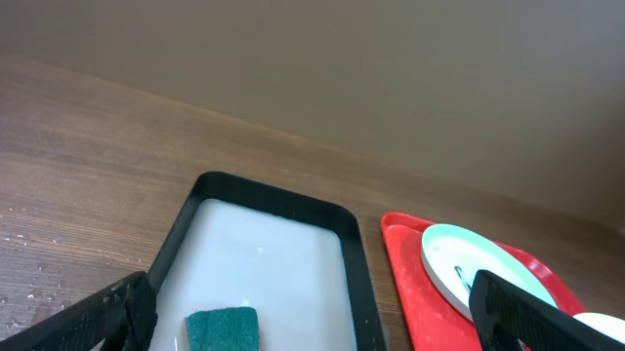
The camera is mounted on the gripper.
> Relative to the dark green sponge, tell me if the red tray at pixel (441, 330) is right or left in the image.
Right
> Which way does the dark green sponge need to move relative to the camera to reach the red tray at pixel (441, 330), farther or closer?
Farther
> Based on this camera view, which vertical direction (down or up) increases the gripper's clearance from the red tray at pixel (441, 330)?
Up
